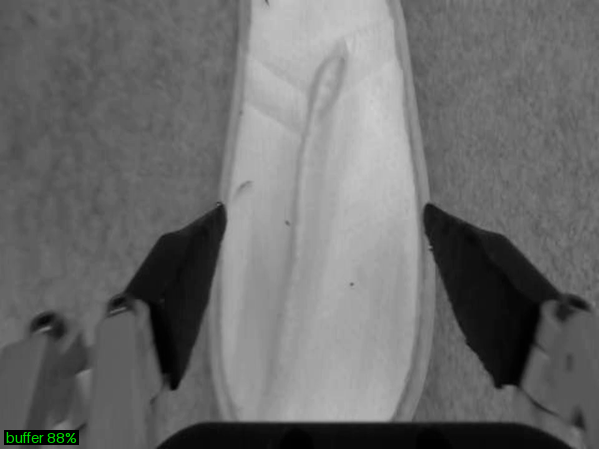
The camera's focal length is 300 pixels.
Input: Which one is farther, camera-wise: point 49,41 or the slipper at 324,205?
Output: point 49,41
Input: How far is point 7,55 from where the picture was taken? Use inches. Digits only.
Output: 7
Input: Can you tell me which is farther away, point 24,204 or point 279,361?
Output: point 24,204
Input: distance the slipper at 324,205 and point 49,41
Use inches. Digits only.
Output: 8
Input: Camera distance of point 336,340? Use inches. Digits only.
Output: 6
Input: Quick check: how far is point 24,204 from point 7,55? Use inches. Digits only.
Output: 3
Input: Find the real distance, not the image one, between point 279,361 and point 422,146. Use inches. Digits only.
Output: 4
